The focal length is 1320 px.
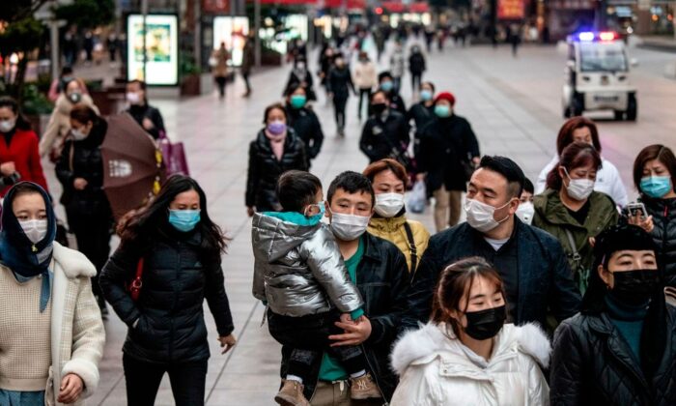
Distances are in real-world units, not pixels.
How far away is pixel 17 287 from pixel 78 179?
5.22m

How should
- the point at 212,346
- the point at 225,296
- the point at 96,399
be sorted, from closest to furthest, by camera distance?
the point at 225,296
the point at 96,399
the point at 212,346

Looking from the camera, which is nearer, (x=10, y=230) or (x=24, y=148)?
(x=10, y=230)

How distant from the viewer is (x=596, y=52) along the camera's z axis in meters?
32.6

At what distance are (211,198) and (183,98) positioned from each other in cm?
2184

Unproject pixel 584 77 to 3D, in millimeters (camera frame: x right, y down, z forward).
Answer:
(5880, -2980, 31516)

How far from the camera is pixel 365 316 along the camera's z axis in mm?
5934

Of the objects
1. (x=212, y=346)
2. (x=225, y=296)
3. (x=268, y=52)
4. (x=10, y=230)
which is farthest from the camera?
(x=268, y=52)

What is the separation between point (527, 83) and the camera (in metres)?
47.6

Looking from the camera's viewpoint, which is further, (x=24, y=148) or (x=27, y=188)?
(x=24, y=148)

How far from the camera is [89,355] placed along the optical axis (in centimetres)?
579

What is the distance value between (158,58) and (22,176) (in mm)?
26420

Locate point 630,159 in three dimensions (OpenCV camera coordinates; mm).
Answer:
(5029, -740, 22766)

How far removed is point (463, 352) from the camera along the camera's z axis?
4719 millimetres

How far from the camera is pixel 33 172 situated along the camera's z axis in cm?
1127

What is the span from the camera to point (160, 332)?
21.3ft

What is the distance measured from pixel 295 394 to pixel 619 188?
169 inches

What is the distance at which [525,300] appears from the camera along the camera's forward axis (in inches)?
223

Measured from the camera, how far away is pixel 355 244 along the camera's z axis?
6203mm

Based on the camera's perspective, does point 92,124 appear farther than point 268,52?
No

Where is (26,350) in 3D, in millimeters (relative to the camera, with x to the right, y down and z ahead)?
(-1352, 639, 5742)

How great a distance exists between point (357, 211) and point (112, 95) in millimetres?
24234

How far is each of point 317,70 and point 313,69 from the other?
11.7 ft
